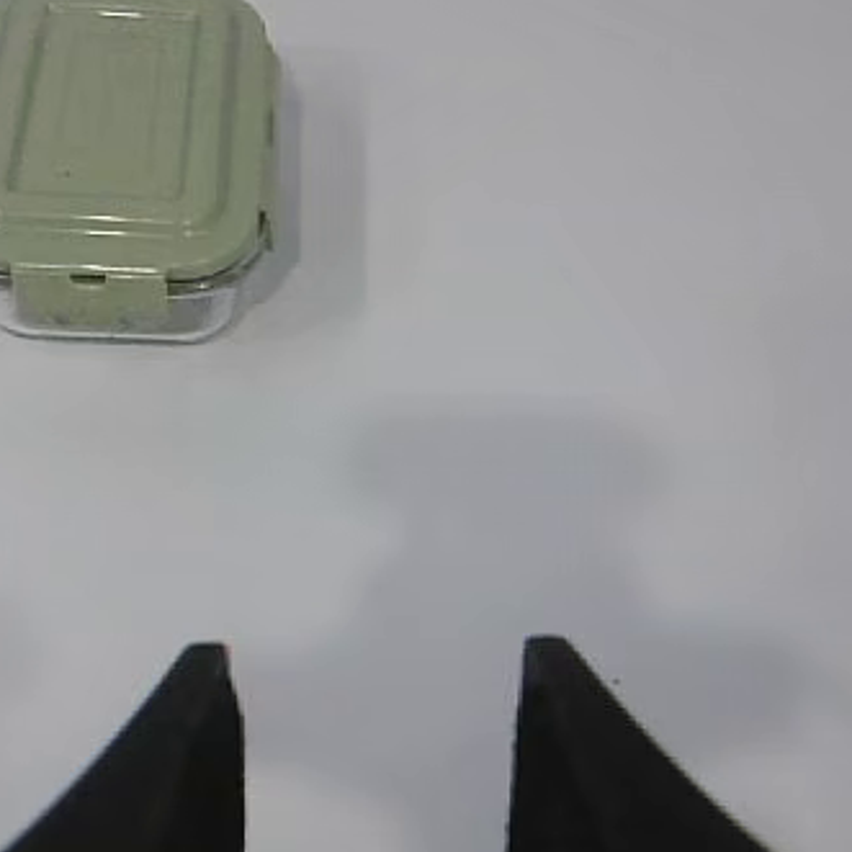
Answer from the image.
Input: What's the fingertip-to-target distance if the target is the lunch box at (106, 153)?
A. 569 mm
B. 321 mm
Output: B.
